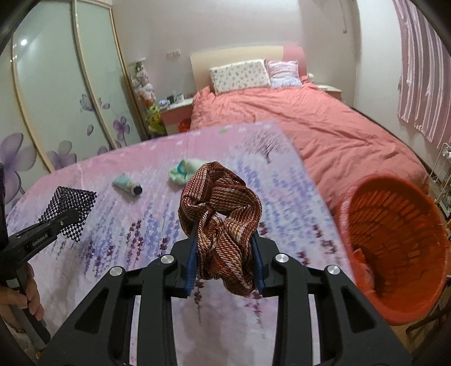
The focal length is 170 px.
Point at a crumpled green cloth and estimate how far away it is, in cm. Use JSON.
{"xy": [183, 171], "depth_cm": 29.9}
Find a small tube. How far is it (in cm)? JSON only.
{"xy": [127, 185], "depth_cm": 28.7}
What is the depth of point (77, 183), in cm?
37.7
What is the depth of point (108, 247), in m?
0.21
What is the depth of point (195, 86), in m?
1.96
